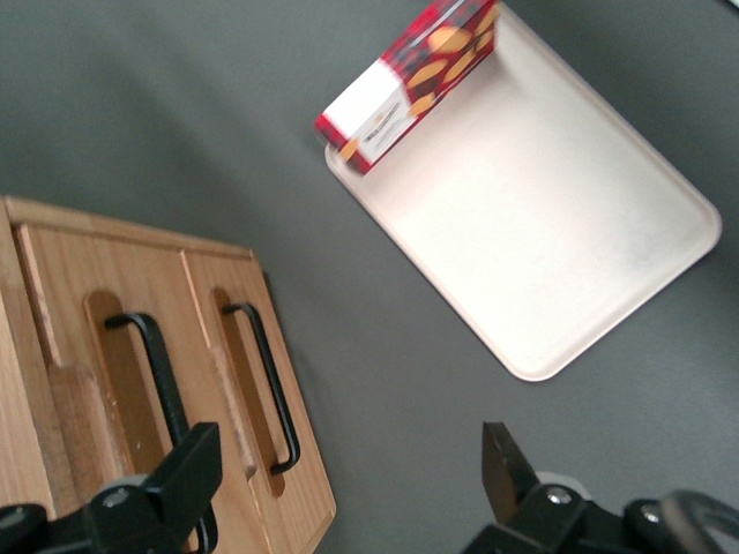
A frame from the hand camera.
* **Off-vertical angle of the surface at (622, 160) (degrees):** 89
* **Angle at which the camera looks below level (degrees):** 77
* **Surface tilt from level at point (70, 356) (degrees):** 87
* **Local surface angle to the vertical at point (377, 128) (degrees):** 3
